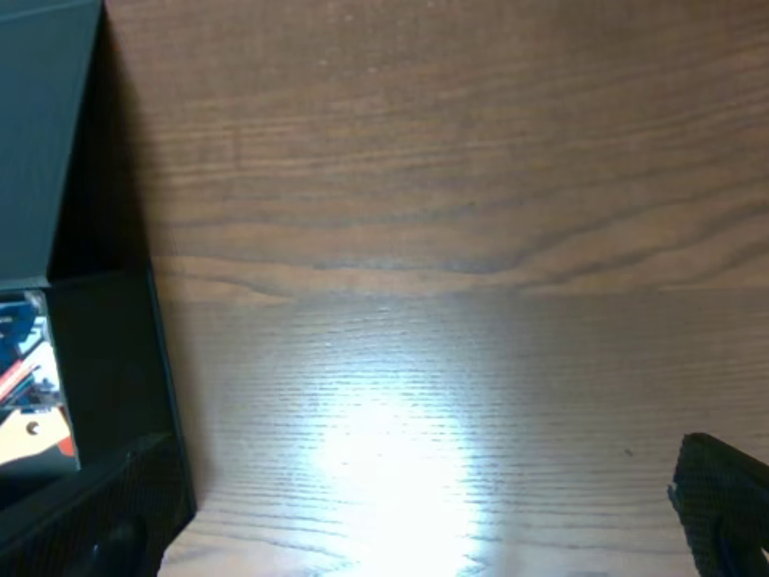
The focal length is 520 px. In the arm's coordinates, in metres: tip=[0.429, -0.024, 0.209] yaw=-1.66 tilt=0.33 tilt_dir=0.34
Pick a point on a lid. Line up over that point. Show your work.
Lid: pixel (2, 61)
Going straight down, the gripper lands at: (476, 297)
Gap right in the image: about -0.291 m
Gap up in the image: about 0.140 m
Image right, in the arm's axes = (cos(yaw), sin(yaw)) = (cos(-1.66), sin(-1.66)) = (-0.089, -0.996)
Image up, in the arm's axes = (-sin(yaw), cos(yaw)) = (0.996, -0.089)
Move = gap right * image right + gap up * image up = -0.291 * (-0.089, -0.996) + 0.140 * (0.996, -0.089) = (0.165, 0.277) m
Target = tip + move = (0.429, -0.024) + (0.165, 0.277) = (0.594, 0.253) m
Length of the move = sqrt(0.165^2 + 0.277^2) = 0.322 m
Lined up to begin with (within 0.02 m)? 0.322 >= 0.02, so no
